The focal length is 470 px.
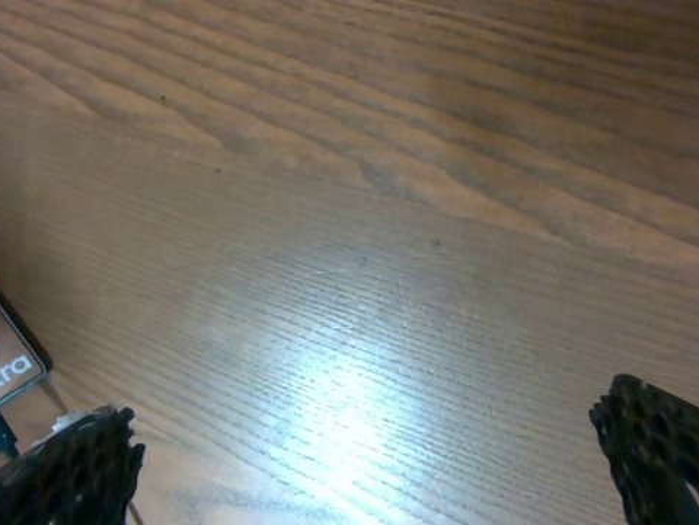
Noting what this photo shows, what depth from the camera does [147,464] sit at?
0.973 feet

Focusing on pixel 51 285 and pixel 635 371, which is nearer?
pixel 635 371

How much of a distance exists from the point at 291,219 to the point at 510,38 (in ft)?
0.46

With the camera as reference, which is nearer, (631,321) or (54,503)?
(54,503)

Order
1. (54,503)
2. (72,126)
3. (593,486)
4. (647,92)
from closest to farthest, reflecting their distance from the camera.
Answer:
(54,503) < (647,92) < (593,486) < (72,126)

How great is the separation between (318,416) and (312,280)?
0.08 m

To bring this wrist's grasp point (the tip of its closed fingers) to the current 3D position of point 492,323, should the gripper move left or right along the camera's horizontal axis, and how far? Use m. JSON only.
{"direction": "right", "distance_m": 0.072}

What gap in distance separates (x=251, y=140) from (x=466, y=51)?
0.391 feet

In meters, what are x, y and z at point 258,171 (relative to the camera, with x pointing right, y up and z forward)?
(-0.050, 0.050, 0.257)

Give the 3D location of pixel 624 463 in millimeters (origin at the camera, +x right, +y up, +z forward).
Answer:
(49, -36, 84)

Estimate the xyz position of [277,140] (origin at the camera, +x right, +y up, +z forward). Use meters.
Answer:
(-0.039, 0.065, 0.253)

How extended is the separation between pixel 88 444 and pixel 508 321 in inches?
7.77

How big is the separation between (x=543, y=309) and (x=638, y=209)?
0.06 meters

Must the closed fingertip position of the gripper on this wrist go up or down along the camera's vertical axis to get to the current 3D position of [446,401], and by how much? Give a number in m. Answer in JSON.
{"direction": "down", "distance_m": 0.038}

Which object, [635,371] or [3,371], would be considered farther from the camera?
[3,371]

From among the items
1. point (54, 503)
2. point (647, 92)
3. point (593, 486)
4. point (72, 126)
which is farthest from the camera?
point (72, 126)

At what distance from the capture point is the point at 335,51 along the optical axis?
9.45 inches

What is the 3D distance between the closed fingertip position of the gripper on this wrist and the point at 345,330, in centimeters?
16.0

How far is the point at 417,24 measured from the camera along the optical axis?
22.9 cm

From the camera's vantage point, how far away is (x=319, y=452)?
0.27 m

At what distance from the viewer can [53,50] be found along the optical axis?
28.1 centimetres

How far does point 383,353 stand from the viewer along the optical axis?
9.88 inches

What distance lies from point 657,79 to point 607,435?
18.5cm

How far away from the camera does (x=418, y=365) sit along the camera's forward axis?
247 mm

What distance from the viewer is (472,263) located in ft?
0.77

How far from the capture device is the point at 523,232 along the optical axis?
227 millimetres

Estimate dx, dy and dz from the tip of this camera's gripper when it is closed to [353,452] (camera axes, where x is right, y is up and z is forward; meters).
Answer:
(0.002, -0.071, 0.166)
